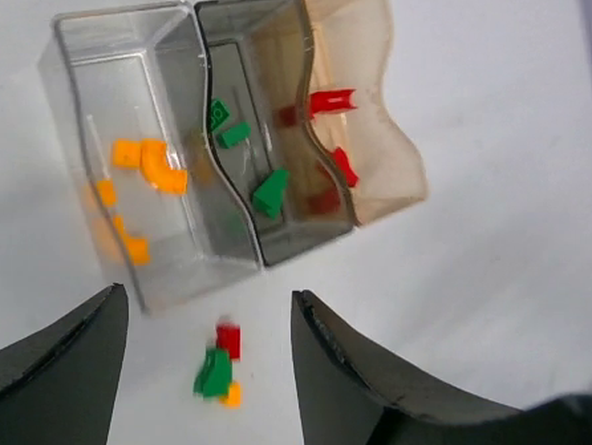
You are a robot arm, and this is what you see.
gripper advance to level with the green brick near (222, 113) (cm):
22
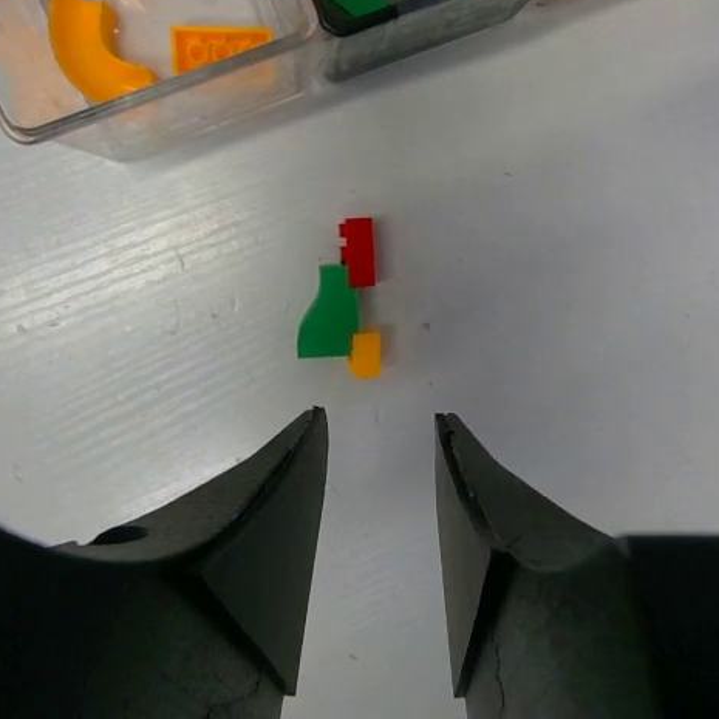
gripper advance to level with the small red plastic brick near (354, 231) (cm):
8
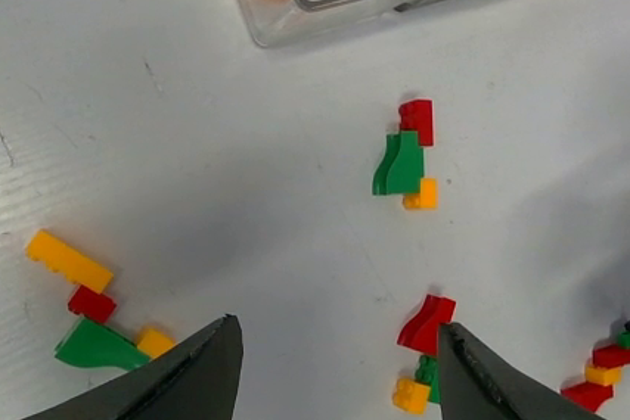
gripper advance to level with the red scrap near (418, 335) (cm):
8
